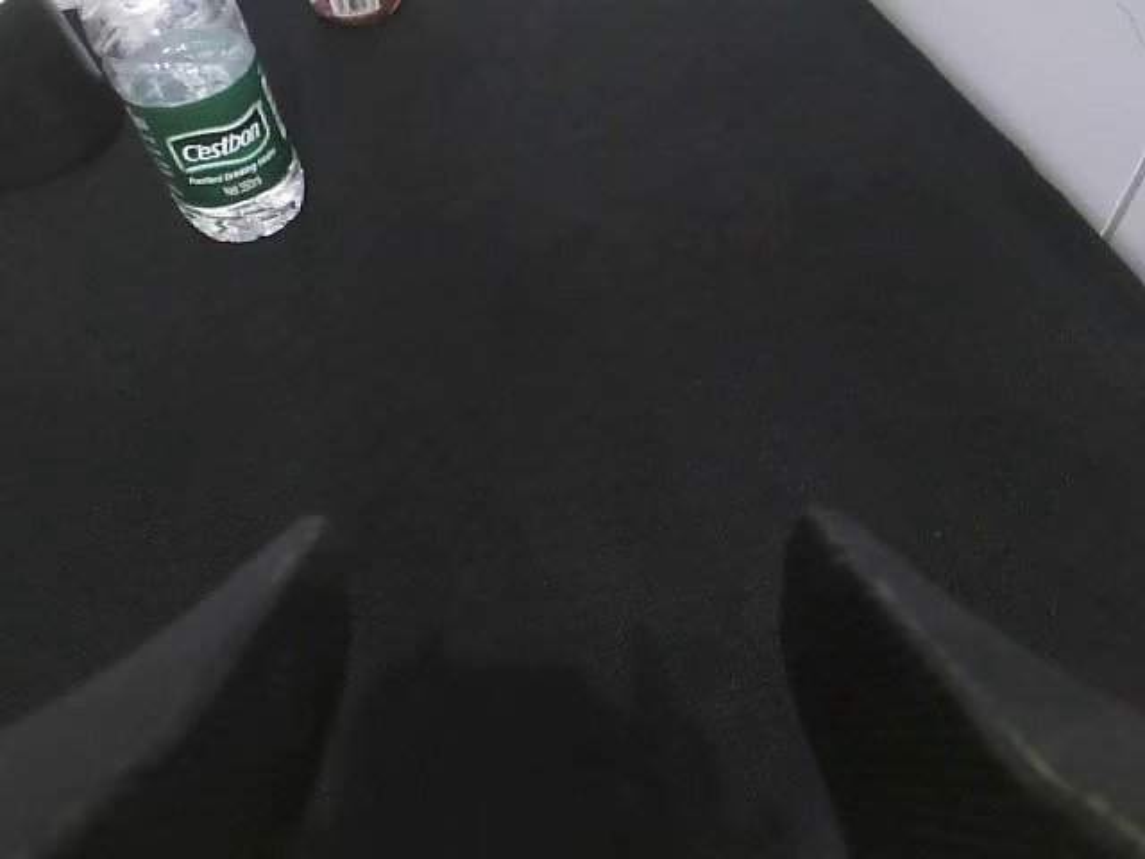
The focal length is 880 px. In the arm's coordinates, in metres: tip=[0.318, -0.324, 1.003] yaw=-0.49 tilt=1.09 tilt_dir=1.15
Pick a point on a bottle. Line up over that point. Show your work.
Bottle: pixel (181, 63)
Going straight down, the gripper lands at: (642, 844)
Gap right in the image ≈ -0.150 m
Gap up in the image ≈ 0.256 m
Image right, in the arm's axes = (cos(yaw), sin(yaw)) = (cos(-0.49), sin(-0.49)) = (0.882, -0.471)
Image up, in the arm's axes = (-sin(yaw), cos(yaw)) = (0.471, 0.882)
Move = gap right × image right + gap up × image up = -0.150 × (0.882, -0.471) + 0.256 × (0.471, 0.882) = (-0.012, 0.296) m
New position = tip + move = (0.318, -0.324) + (-0.012, 0.296) = (0.306, -0.028) m
Length of the move = √((-0.012)² + 0.296²) = 0.296 m
Lined up already (within 0.02 m)? 0.296 ≥ 0.02, so no
